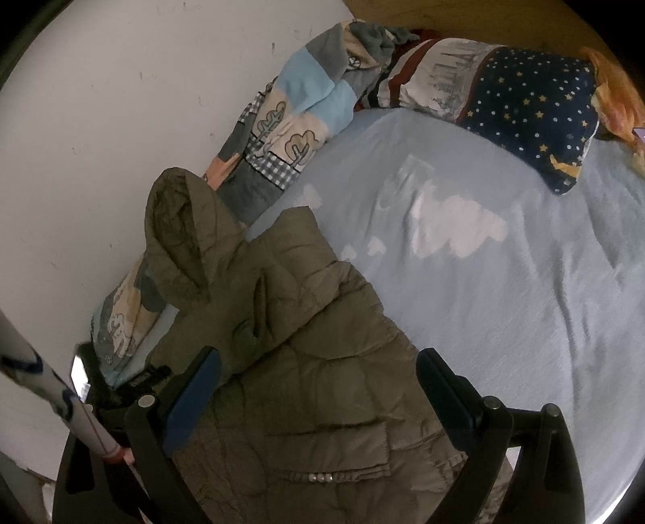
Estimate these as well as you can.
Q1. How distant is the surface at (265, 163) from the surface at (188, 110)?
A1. ~57.6 centimeters

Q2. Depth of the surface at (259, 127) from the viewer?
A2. ~56.2 centimeters

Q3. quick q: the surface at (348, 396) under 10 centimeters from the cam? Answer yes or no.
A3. no

